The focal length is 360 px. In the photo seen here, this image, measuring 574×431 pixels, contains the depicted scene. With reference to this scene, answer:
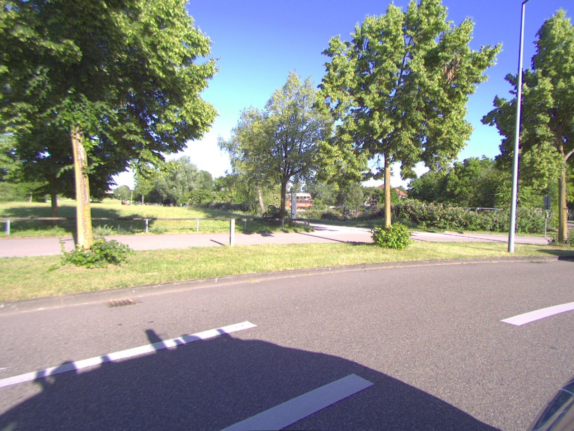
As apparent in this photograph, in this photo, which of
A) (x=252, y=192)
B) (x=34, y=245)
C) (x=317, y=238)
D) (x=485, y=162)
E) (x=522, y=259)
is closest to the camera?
(x=34, y=245)

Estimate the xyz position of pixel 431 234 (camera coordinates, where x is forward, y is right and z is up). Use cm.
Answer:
(2007, 812, -101)

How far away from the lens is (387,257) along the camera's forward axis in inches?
414

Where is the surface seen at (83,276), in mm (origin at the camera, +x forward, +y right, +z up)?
(6664, -3818, -1099)

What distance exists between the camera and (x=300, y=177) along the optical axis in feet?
71.6

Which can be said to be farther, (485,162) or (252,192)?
(485,162)

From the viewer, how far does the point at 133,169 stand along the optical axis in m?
10.0

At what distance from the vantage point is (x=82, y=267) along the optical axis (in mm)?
7380

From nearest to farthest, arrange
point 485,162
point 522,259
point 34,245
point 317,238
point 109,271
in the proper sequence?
point 109,271
point 34,245
point 522,259
point 317,238
point 485,162

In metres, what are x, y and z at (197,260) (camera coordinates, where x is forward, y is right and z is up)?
(9.22, -2.33, -1.11)

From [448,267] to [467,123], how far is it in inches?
279

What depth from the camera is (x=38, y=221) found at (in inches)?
587

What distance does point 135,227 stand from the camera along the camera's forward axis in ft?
47.8

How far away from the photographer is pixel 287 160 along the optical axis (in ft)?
70.0

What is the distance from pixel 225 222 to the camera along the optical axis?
785 inches

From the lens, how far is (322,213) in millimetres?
36181

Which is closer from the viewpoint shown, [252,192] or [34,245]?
[34,245]

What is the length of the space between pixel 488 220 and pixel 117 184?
27.0 metres

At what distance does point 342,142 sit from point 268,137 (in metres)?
10.5

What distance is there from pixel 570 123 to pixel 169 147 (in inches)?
772

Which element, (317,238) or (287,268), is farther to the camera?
(317,238)

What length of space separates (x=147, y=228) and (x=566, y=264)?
15.2 m

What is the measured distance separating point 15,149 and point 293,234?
11.4 metres
